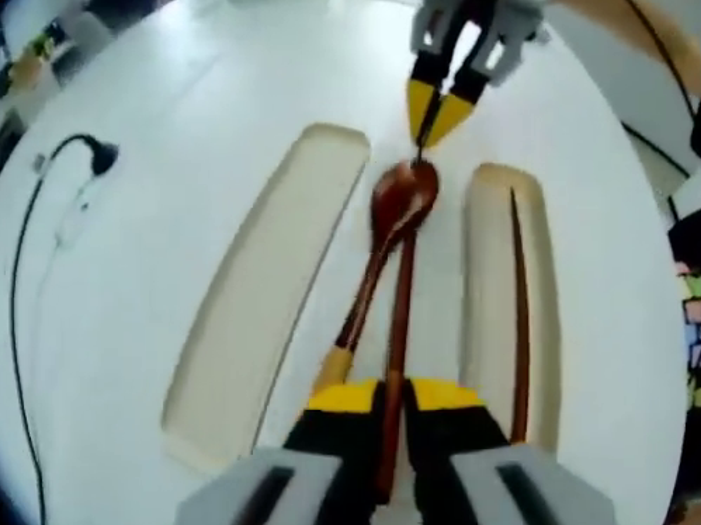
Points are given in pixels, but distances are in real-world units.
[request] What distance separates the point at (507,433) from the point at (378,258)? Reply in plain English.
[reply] About 12.2 cm apart.
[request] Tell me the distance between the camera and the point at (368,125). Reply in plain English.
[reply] The point at (368,125) sits about 21.5 cm away.
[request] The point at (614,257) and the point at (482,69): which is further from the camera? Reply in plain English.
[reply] That's the point at (614,257).
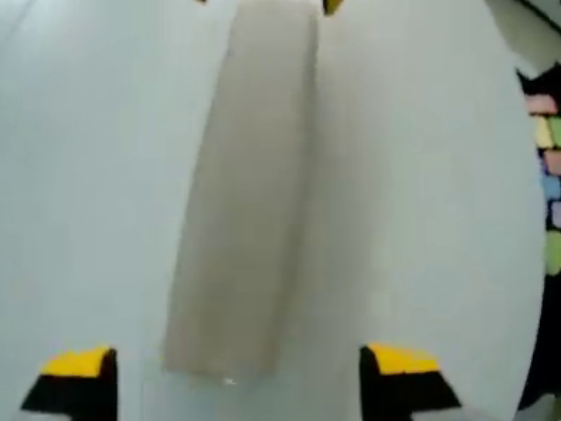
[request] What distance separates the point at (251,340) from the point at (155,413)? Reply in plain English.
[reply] About 8.7 cm apart.
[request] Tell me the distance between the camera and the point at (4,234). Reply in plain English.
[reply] The point at (4,234) sits about 15.2 cm away.
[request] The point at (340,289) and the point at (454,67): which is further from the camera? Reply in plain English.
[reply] That's the point at (454,67).
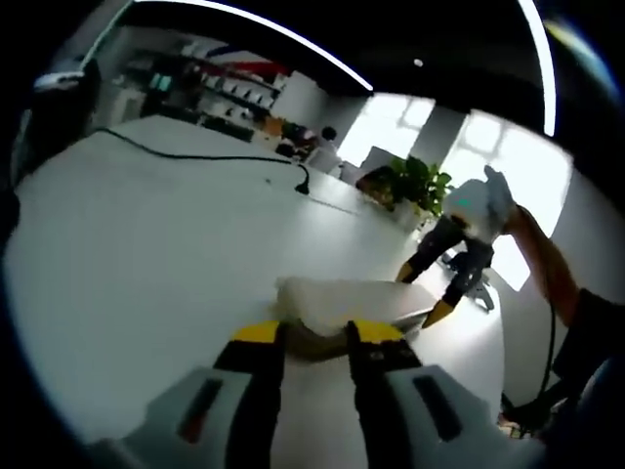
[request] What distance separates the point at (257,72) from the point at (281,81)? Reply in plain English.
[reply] About 62.8 cm apart.
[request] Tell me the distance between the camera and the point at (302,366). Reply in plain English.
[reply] The point at (302,366) sits about 11.1 cm away.
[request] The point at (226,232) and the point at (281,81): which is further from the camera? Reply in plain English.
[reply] That's the point at (281,81).
